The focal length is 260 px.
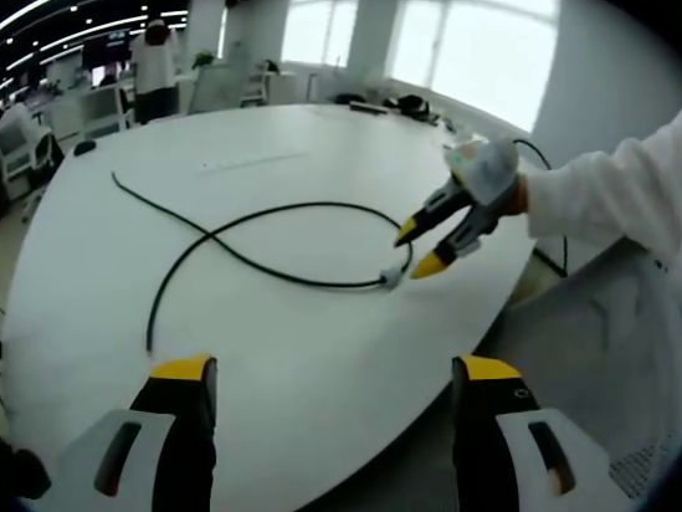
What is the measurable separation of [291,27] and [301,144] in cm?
394.6

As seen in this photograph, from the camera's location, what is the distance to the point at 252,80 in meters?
2.584

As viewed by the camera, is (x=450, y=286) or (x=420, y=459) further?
(x=450, y=286)

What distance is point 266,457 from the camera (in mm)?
169

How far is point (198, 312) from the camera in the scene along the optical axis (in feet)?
0.859

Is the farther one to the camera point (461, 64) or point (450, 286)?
point (461, 64)

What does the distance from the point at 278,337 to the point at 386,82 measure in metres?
3.007

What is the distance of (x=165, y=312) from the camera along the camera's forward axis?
25.0 centimetres

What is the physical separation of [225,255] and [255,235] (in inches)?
2.36

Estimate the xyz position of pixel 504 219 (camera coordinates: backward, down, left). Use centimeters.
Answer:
(-59.1, -9.1, -43.4)

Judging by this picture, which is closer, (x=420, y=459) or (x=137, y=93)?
(x=420, y=459)

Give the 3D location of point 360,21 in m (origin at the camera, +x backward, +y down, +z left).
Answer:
(-2.184, -2.771, -0.267)

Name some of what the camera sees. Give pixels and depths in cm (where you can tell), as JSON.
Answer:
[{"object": "gland", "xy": [391, 278], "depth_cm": 34.4}, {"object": "cable", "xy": [214, 239]}]

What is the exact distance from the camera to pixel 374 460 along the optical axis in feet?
0.624

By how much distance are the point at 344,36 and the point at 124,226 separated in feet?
11.367

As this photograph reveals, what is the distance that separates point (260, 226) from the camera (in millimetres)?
395

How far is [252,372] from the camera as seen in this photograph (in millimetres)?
229

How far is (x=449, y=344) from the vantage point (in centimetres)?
29.2
